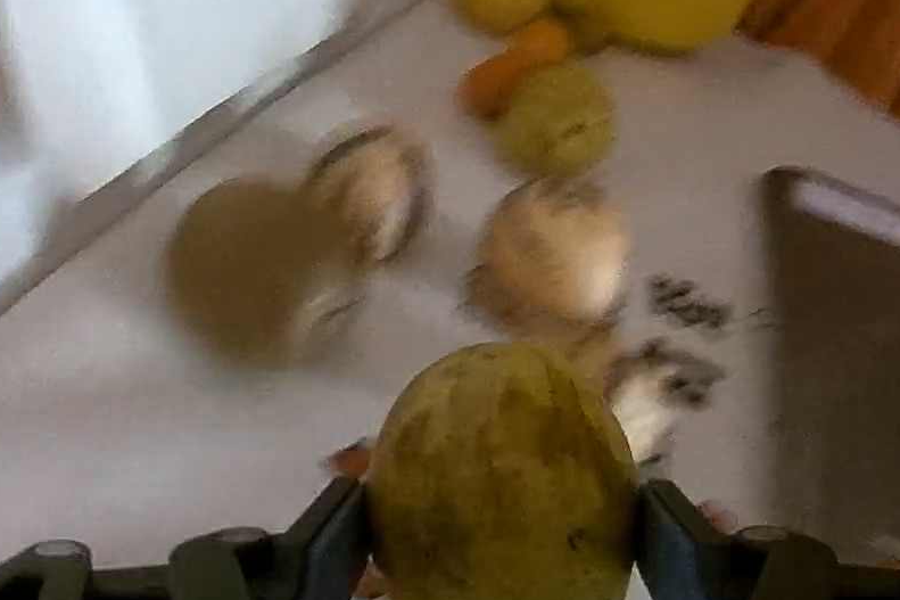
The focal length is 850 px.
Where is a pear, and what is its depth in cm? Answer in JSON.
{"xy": [503, 482], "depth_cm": 13.1}
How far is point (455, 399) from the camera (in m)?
0.14
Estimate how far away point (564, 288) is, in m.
0.28
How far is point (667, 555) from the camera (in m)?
0.12
